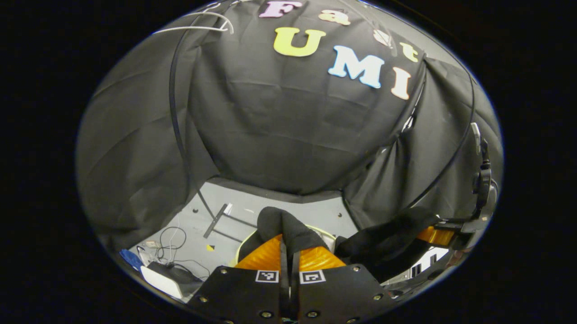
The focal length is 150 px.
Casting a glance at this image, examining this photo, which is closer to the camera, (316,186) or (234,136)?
(234,136)

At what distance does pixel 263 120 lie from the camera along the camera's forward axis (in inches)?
31.36

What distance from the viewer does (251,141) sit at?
896 millimetres

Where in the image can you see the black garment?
[288,227]

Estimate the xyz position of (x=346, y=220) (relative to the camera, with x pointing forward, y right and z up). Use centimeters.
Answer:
(115.1, 54.6, -58.5)

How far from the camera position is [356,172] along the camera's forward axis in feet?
3.65

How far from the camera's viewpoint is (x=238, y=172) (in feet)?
3.62

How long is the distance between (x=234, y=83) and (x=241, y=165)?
0.67m

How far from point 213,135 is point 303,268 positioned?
1.01 m

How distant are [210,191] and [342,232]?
3.984 ft

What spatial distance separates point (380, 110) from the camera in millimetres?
679

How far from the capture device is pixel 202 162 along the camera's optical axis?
1.00 m

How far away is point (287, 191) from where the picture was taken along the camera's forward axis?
121.6 centimetres

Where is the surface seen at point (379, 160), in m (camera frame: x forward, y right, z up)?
(1.027, 0.768, 0.033)

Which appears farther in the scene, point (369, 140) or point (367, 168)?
point (367, 168)

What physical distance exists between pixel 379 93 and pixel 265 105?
677 millimetres

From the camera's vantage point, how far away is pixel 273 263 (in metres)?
0.08

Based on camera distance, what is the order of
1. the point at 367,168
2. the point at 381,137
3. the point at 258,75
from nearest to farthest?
the point at 258,75, the point at 381,137, the point at 367,168
